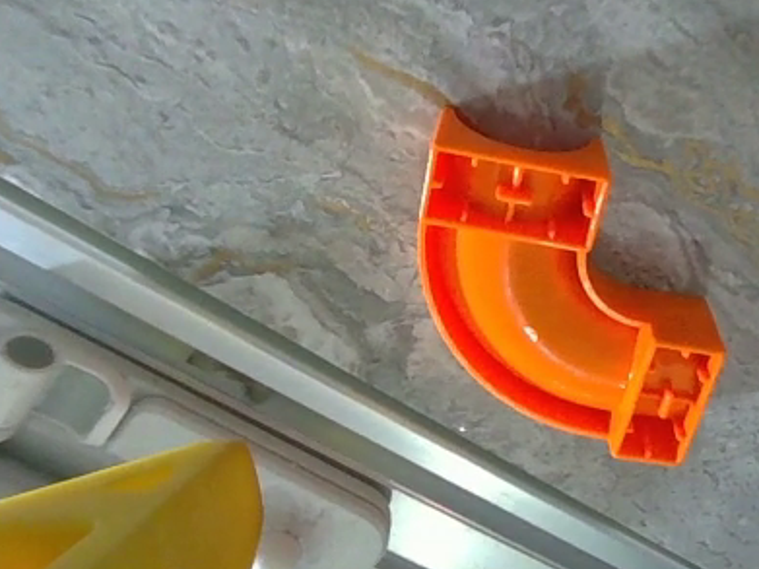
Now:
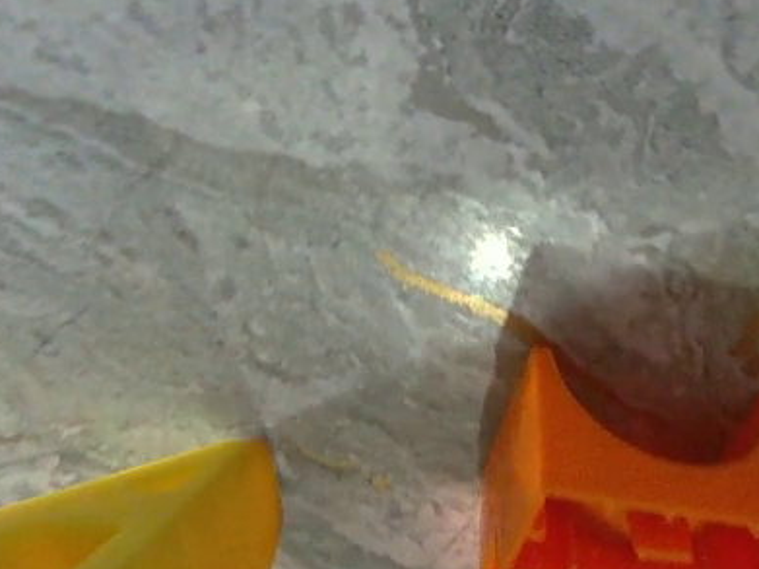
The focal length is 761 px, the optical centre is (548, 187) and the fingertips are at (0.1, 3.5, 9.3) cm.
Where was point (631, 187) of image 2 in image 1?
out of view
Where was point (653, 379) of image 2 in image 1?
[520, 130]
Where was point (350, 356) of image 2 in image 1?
[336, 121]
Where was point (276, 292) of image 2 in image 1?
[292, 76]
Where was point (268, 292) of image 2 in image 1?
[288, 76]
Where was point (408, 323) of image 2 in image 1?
[368, 95]
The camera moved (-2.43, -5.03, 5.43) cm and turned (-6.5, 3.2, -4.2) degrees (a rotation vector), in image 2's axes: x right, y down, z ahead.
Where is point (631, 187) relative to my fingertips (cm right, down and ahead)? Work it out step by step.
Same point in image 1: out of view, so can't triangulate
Estimated depth ≈ 7.5 cm
Right of the camera = (x − centre x) × depth ÷ focal length = (631 − 548) × 7.5 ÷ 761 = 0.8 cm
Down from the camera = (y − centre y) × depth ÷ focal length = (187 − 187) × 7.5 ÷ 761 = 0.0 cm
Offset = (right, down, depth) − fingertips = (0.8, 0.0, 7.5) − (0.1, 3.5, 9.3) = (0.7, -3.5, -1.8) cm
Would closing now pinch that exact spot? no
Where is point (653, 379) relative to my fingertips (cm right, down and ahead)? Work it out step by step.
Same point in image 1: (520, 130)
Lens distortion: small
Corrected for the turn = (520, 130) rotated by (6.5, -3.2, 4.2) degrees = (484, 38)
Shift in y = 38 − 379 = -341 px
Pixels from centre = 38 − 187 = -149 px
Depth = (focal length × move down − pixels from centre × move ahead) ÷ shift = (761 × (-5.03) − (-149) × 5.43) ÷ (-341) = (-3827.83 − (-809.07)) ÷ (-341) = -3018.76 ÷ (-341) = 8.9 cm
Right of the camera = (x − centre x) × depth ÷ focal length = (653 − 548) × 8.9 ÷ 761 = 1.2 cm
Down from the camera = (y − centre y) × depth ÷ focal length = (379 − 187) × 8.9 ÷ 761 = 2.2 cm
Offset = (right, down, depth) − fingertips = (1.2, 2.2, 8.9) − (0.1, 3.5, 9.3) = (1.1, -1.3, -0.4) cm
Would closing now pinch that exact spot? maybe
